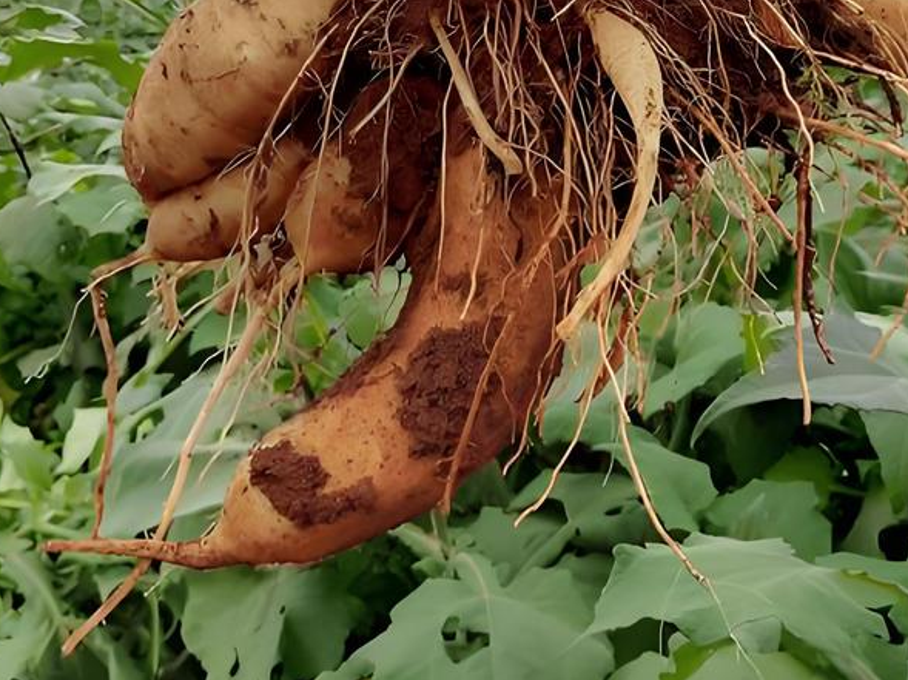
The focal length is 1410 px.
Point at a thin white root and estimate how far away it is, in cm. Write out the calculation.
Pixel: (176, 481)
Endpoints: (71, 656), (259, 310)
Span in the image = sqrt((259 - 71)^2 + (656 - 310)^2) = 394 px
True span ≈ 18.6 cm
Distance = focal length * true span / span in the image = 1410 * 18.6 / 394 = 66.6 cm
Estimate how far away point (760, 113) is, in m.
0.714
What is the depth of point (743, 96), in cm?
71.6
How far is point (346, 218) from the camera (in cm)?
72.2
